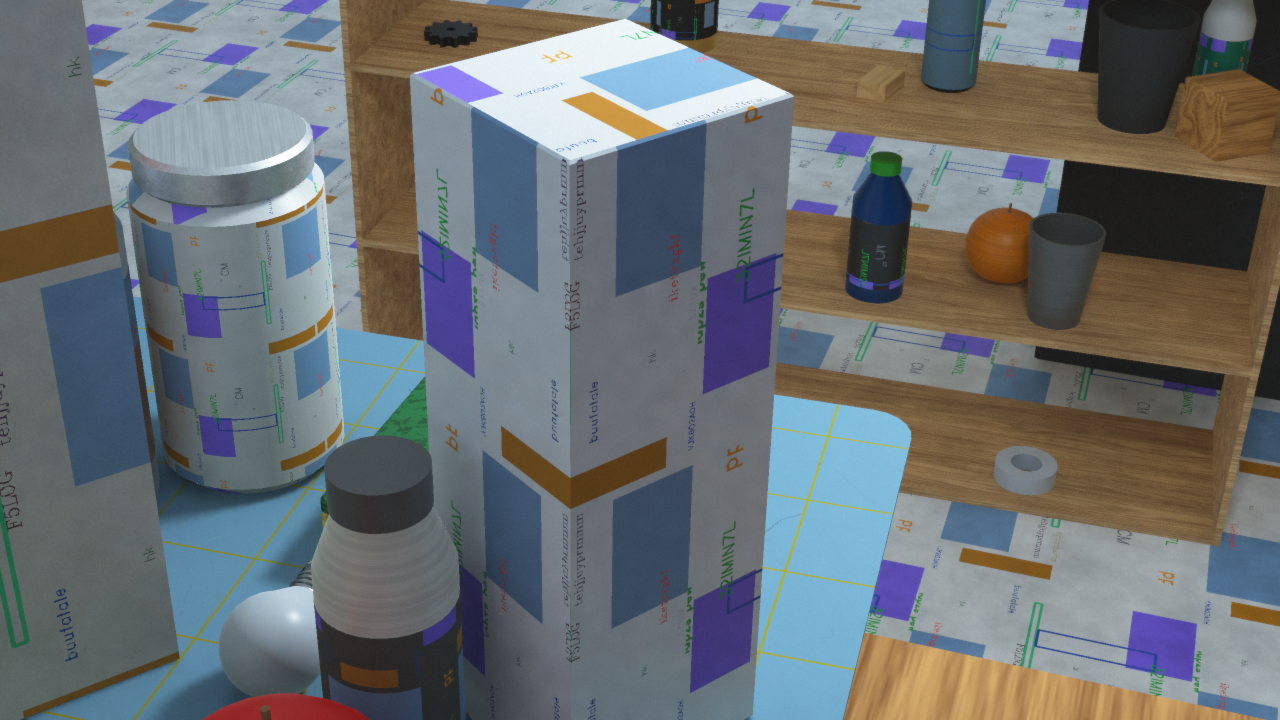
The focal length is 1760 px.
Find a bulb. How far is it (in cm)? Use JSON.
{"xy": [273, 640], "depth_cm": 55.2}
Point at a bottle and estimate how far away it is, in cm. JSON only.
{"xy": [387, 586], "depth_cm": 49.1}
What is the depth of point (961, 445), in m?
1.87
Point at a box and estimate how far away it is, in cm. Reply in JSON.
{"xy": [602, 367], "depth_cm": 45.7}
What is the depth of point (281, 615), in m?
0.56
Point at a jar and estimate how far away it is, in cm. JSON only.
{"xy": [236, 293], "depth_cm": 62.1}
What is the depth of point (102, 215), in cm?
50.2
